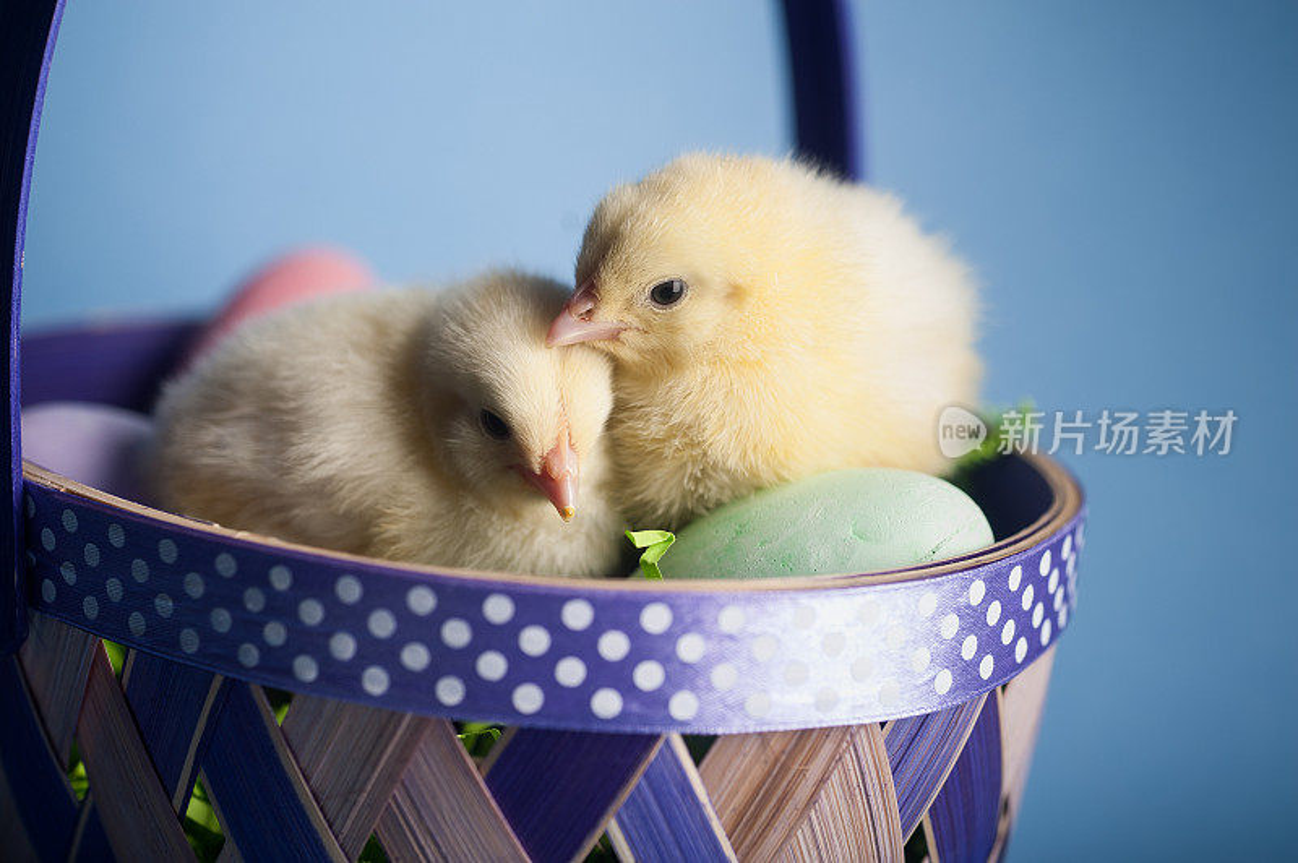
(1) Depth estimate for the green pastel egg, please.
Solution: The green pastel egg sits about 31.7cm away.
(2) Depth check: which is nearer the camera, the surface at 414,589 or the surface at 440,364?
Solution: Closer: the surface at 414,589
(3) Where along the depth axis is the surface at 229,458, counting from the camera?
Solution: About 34.9cm.
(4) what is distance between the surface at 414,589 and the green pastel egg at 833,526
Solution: Straight line: 8.2cm.
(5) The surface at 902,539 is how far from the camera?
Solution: It's about 31.4cm away.
